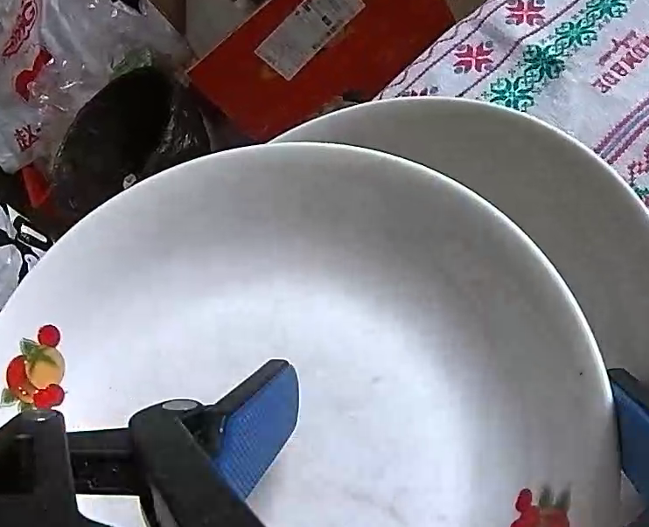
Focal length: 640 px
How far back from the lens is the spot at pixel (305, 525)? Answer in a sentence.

That's 158 mm.

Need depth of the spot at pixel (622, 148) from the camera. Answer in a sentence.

The spot at pixel (622, 148) sits about 190 mm away.

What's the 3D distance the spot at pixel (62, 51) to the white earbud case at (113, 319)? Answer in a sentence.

There isn't a white earbud case in this view.

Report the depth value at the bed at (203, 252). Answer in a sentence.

There isn't a bed in this view.

